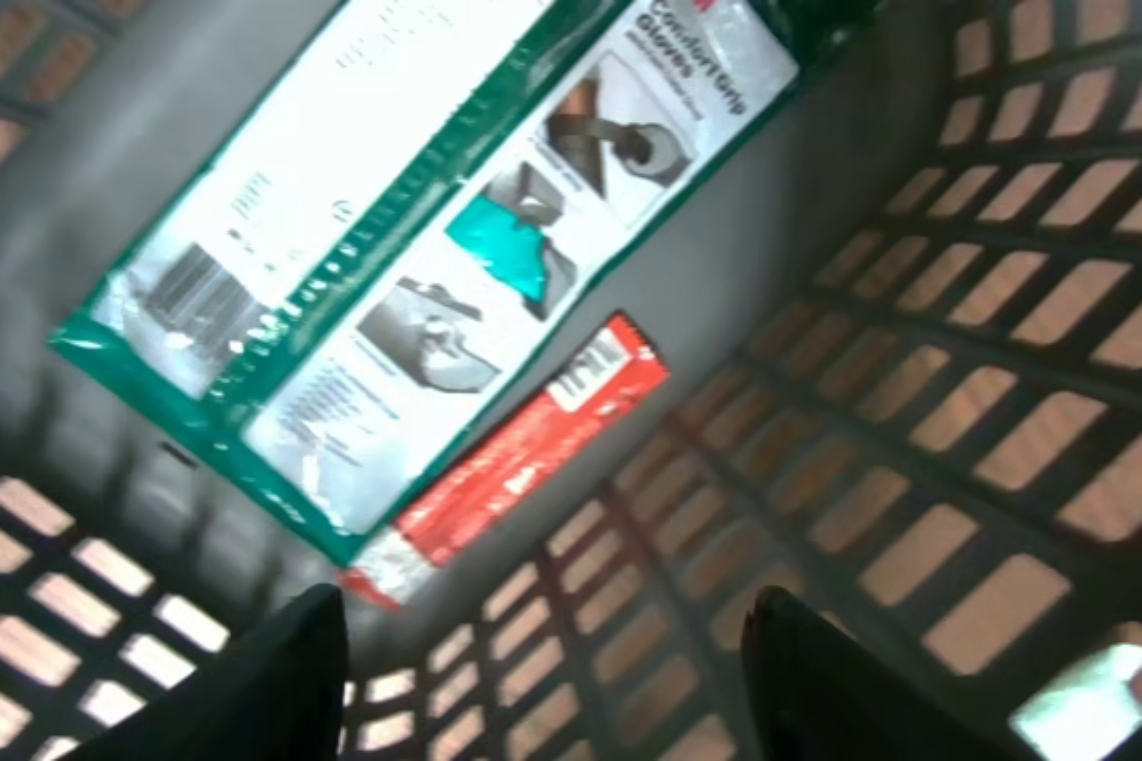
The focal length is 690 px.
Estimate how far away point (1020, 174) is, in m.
0.216
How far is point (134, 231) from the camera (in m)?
0.246
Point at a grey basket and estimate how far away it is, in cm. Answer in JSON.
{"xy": [1043, 318], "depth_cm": 17.4}
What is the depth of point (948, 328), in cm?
19.6
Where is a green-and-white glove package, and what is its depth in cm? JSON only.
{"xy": [432, 212], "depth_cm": 24.5}
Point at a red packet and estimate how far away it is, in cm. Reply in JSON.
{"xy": [525, 463], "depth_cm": 27.4}
